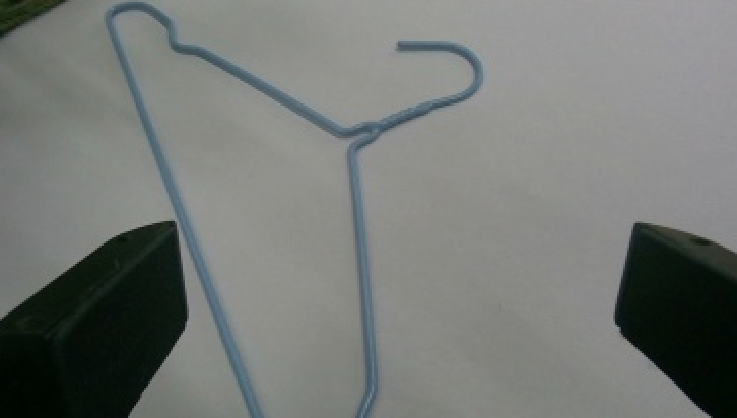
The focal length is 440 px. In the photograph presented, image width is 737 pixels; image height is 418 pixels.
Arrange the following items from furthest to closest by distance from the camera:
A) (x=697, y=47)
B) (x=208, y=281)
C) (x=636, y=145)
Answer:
1. (x=697, y=47)
2. (x=636, y=145)
3. (x=208, y=281)

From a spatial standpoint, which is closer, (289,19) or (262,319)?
(262,319)

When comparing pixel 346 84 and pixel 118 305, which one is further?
pixel 346 84

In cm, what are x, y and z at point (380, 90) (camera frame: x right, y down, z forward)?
(0.7, -7.3, 27.2)

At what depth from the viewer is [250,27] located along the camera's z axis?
306mm

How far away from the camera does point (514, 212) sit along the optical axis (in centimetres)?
22.8

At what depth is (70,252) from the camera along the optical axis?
0.228 metres

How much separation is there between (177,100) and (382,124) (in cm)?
13.2

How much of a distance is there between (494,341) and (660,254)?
0.127m

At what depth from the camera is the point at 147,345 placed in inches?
2.91

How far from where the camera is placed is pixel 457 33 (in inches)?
11.55

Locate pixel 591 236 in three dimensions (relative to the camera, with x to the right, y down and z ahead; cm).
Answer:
(11.0, 1.4, 22.0)

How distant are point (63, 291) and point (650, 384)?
213mm

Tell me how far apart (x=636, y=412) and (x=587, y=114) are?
0.157 meters

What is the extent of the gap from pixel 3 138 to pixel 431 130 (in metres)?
0.262

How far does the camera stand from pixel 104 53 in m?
0.299

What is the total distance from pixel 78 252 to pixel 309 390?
0.144 m

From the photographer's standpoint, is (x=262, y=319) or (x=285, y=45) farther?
(x=285, y=45)

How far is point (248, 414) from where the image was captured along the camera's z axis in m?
0.187

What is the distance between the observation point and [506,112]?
259 mm

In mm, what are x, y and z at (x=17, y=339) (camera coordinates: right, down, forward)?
(-44, 16, 54)

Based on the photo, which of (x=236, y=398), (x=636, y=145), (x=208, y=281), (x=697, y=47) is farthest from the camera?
(x=697, y=47)

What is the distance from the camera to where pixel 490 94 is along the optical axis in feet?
0.874
